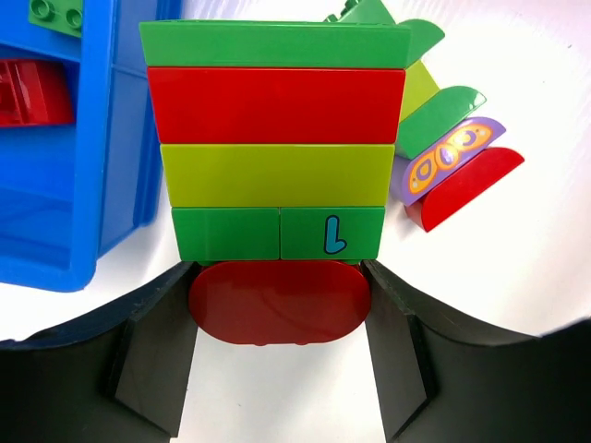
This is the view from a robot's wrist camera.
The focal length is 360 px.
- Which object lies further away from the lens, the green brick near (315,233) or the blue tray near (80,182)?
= blue tray
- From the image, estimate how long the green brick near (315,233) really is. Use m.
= 0.031
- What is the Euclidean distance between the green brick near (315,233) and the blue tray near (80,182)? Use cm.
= 9.2
